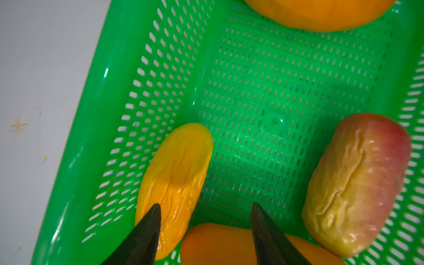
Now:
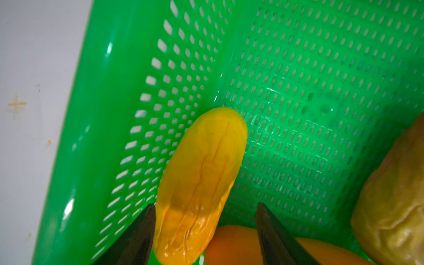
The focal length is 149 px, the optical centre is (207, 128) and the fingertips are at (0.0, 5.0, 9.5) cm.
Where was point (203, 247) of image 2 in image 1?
[176, 239]
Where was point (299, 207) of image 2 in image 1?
[262, 204]
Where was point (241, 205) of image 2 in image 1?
[214, 205]
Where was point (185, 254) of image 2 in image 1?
[159, 244]
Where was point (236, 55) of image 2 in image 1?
[205, 81]
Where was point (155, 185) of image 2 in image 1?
[137, 188]
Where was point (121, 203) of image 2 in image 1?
[107, 199]
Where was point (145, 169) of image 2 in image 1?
[127, 172]
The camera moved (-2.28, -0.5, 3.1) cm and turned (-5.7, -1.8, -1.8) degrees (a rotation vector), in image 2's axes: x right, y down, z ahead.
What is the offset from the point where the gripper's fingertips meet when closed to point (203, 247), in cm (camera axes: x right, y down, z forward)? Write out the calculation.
Match in image 1: (176, 239)
Lens distortion: small
Without the rotation = (176, 239) rotated by (5.7, 1.8, 1.8) degrees = (180, 216)
Disparity in y = 216 - 247 = -31 px
Pixels from centre = 216 - 128 = 88 px
Depth = (focal length · move down - pixels from centre · move ahead) / disparity = (149 · (-0.5) - 88 · 3.1) / (-31) = (-74.5 - 272.8) / (-31) = -347.3 / (-31) = 11.2 cm
Right of the camera ≈ -0.3 cm
Down from the camera ≈ 8.4 cm
From the fingertips = (right, down, depth) - fingertips = (-0.3, 8.4, 11.2) - (0.0, 5.0, 9.5) = (-0.3, 3.4, 1.7) cm
Between the fingers? no
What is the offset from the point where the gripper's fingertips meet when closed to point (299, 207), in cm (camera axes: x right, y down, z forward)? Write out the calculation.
Match in image 1: (262, 204)
Lens distortion: small
Without the rotation = (262, 204) rotated by (5.7, 1.8, 1.8) degrees = (263, 189)
Disparity in x = 263 - 299 = -36 px
Pixels from centre = 263 - 207 = 56 px
Depth = (focal length · move right - pixels from centre · move ahead) / disparity = (149 · (-2.28) - 56 · 3.1) / (-36) = (-339.72 - 173.6) / (-36) = -513.32 / (-36) = 14.3 cm
Right of the camera ≈ 8.8 cm
Down from the camera ≈ 7.1 cm
From the fingertips = (right, down, depth) - fingertips = (8.8, 7.1, 14.3) - (0.0, 5.0, 9.5) = (8.8, 2.1, 4.8) cm
Between the fingers? no
